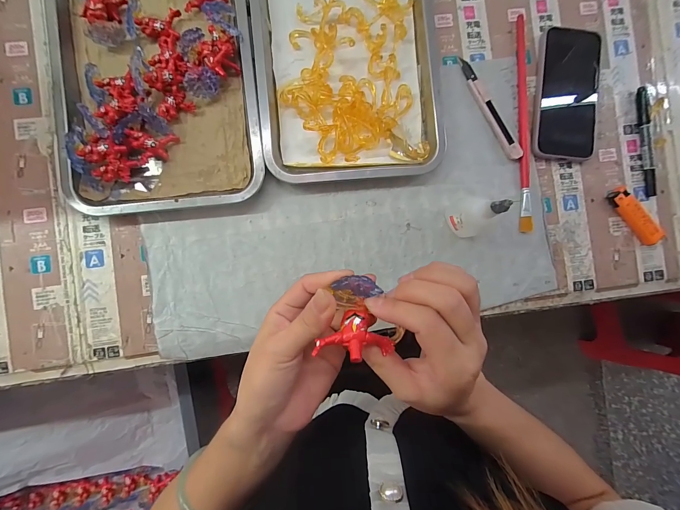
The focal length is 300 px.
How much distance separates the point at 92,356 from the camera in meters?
0.332

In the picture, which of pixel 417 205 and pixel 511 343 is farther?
pixel 511 343

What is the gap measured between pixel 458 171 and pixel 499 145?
2.38 inches

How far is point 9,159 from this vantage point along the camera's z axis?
33.0 centimetres

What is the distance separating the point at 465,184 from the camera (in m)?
0.372

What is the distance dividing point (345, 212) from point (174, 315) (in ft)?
0.755

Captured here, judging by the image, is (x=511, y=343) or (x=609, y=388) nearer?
(x=511, y=343)

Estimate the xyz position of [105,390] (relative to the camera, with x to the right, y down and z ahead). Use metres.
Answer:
(-0.407, 0.235, 0.515)

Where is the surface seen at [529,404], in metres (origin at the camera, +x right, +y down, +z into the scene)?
(0.734, 0.577, 1.147)

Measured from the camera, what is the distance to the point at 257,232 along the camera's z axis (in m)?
0.349

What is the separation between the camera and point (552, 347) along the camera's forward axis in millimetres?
1114

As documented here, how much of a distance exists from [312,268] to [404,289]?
0.631 ft

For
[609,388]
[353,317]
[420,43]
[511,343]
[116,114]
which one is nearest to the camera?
[353,317]

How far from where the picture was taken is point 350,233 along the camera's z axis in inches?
14.13

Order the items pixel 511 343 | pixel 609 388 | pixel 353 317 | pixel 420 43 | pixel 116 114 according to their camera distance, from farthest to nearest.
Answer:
pixel 609 388 → pixel 511 343 → pixel 420 43 → pixel 116 114 → pixel 353 317

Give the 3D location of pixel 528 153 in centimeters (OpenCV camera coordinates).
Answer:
(23.4, -12.6, 36.7)

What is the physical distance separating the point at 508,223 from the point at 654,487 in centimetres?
175.6

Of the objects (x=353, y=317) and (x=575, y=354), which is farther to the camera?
(x=575, y=354)

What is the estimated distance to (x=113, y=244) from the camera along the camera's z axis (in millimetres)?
336

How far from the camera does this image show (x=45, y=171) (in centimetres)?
33.5

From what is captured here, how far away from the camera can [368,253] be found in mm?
359

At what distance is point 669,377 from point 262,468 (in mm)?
1790

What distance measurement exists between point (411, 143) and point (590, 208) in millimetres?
246
